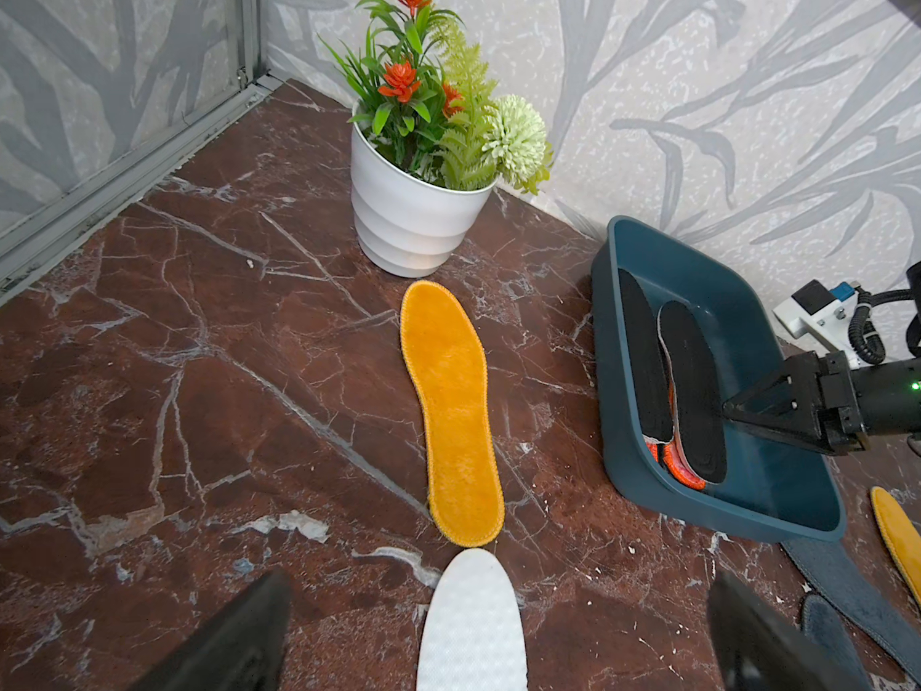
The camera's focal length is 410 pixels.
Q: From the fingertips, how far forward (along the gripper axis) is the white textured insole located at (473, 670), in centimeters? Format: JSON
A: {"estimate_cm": 9}
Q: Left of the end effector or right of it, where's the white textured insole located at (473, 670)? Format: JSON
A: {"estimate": "left"}
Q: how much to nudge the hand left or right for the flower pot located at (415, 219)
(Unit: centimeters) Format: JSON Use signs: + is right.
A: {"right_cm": -7}
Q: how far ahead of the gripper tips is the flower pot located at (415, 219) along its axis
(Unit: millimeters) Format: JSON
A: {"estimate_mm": 295}
